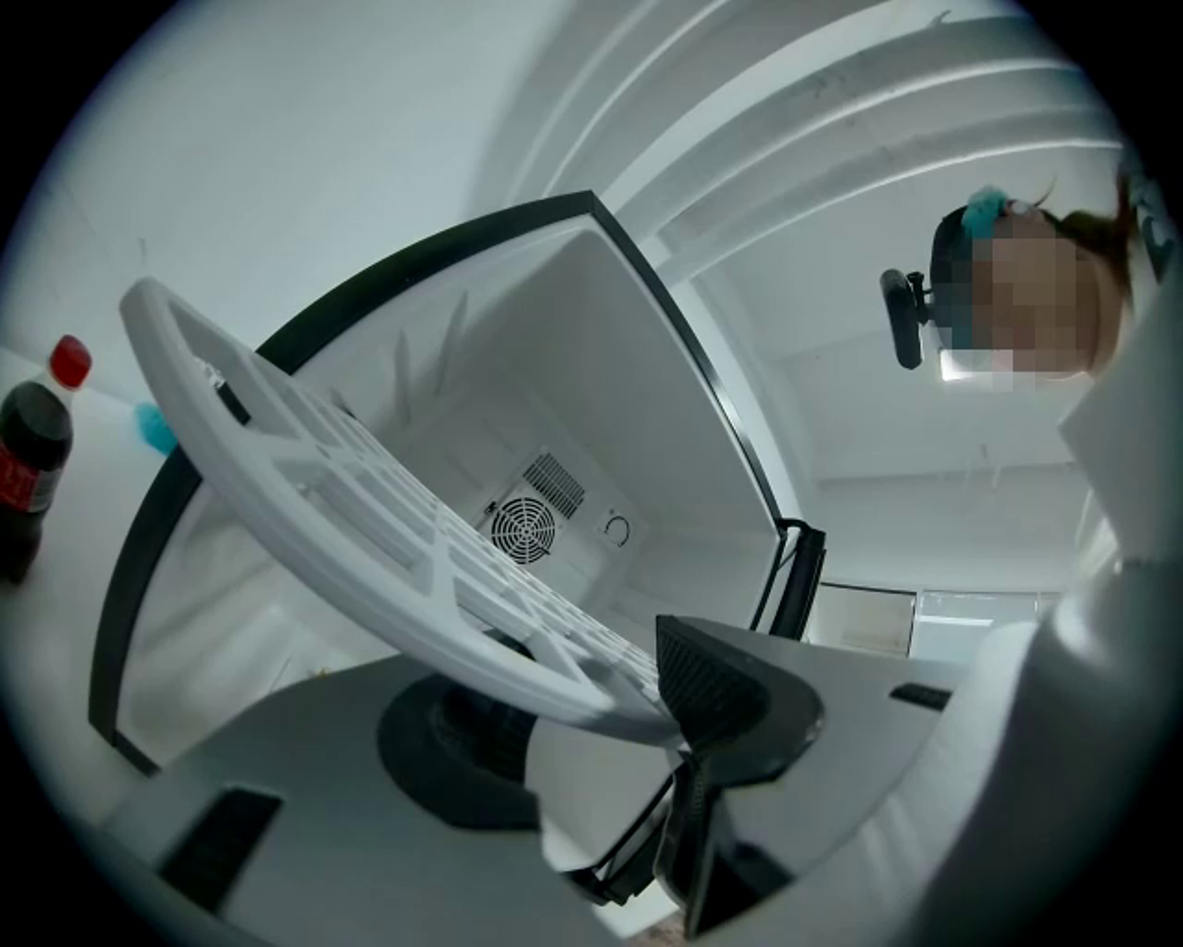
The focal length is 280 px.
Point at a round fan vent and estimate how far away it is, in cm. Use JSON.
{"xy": [524, 524], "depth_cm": 33.2}
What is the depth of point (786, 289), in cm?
130.1
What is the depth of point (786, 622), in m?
0.239
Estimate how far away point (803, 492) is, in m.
2.017
